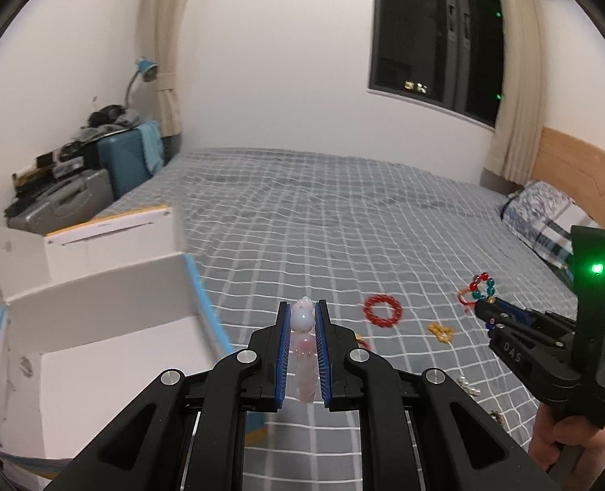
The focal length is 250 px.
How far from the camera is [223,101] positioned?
1046 mm

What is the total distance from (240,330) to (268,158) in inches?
36.28

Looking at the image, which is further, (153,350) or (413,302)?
(413,302)

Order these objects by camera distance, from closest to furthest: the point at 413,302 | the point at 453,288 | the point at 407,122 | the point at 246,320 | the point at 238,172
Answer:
the point at 246,320 < the point at 413,302 < the point at 453,288 < the point at 238,172 < the point at 407,122

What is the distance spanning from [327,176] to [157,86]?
3.125 feet

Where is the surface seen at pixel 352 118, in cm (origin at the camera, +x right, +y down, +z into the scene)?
(24.3, -62.4, 107.7)

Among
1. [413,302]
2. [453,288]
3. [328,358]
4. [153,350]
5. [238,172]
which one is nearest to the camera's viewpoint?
[328,358]

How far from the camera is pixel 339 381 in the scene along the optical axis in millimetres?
67

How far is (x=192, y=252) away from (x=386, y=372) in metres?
0.522

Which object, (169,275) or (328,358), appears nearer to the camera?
(328,358)

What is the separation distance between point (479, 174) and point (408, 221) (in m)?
0.846

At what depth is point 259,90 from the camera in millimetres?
1021

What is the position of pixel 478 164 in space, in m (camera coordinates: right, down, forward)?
(1.029, -0.481, 1.118)

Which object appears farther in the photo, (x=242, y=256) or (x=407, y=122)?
(x=407, y=122)

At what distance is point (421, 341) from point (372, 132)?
41.52 inches

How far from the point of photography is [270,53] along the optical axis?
921mm

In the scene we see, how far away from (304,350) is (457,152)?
1.429 metres

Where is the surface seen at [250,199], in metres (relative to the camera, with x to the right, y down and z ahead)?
(-0.175, -0.156, 0.807)

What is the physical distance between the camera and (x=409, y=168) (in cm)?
114.0

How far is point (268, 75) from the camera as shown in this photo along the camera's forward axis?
0.984 meters

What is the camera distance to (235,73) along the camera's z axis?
0.971 metres

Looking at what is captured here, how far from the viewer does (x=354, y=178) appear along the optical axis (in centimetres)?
100.4

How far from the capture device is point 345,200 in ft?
2.873
